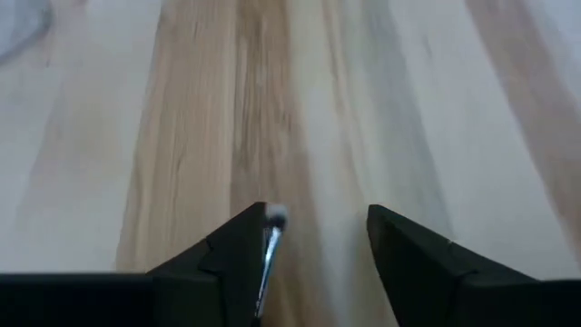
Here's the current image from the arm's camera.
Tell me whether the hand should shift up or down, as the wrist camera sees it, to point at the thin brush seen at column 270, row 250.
Down.
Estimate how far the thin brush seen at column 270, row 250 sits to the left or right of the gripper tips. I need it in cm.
Left 1.8 centimeters.
